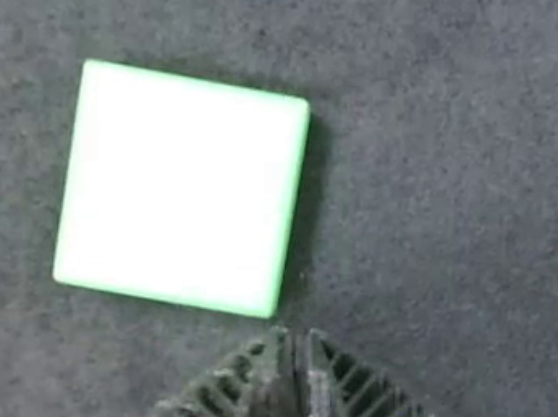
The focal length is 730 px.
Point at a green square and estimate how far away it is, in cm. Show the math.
Location: (185, 167)
Edges: (69, 170), (292, 209)
Apparent span = sqrt((292 - 69)^2 + (209 - 170)^2) = 226 px
Real span: about 3.6 cm
Distance from the camera = focal length * real span / apparent span = 730 * 3.6 / 226 = 11.6 cm
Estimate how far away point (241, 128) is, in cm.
11.7
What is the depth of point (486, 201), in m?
0.128
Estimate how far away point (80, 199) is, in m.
0.118
